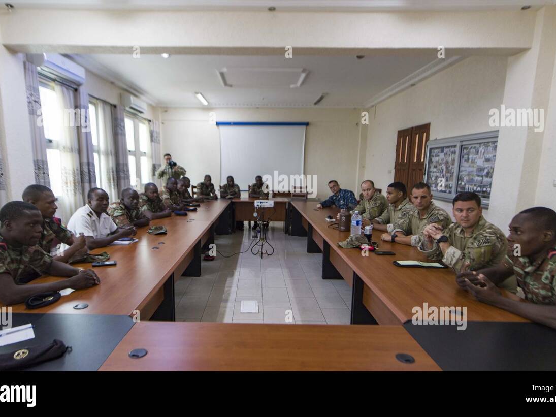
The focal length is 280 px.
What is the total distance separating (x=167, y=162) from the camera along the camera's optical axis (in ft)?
23.7

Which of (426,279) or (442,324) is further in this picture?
(426,279)

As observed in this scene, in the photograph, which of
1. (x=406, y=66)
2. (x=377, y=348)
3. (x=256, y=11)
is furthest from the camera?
(x=406, y=66)

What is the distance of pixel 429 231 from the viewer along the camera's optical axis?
2.05m

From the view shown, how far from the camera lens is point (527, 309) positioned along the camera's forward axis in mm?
1211

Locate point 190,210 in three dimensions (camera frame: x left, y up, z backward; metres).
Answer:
(1.47, -0.04, -4.73)

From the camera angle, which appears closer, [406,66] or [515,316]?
[515,316]

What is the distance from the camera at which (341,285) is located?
3.44 metres

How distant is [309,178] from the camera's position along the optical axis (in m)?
8.41

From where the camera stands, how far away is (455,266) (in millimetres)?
1757

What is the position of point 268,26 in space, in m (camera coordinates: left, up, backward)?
(0.09, 1.87, -2.86)

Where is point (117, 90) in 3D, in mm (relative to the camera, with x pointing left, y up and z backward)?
(3373, 2488, -6005)

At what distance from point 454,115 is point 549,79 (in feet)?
5.41

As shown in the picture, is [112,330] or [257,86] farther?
[257,86]

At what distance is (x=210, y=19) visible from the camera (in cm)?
287

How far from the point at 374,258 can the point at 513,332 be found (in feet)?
3.52

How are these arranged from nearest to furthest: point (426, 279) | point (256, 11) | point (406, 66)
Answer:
point (426, 279) < point (256, 11) < point (406, 66)

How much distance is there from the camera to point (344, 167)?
836 centimetres

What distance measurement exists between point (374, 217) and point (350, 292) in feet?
4.21

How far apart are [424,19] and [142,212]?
3.92 metres

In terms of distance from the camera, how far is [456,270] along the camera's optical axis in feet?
5.82

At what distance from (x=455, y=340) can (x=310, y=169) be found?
24.6 ft

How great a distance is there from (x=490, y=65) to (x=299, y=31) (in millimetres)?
2643
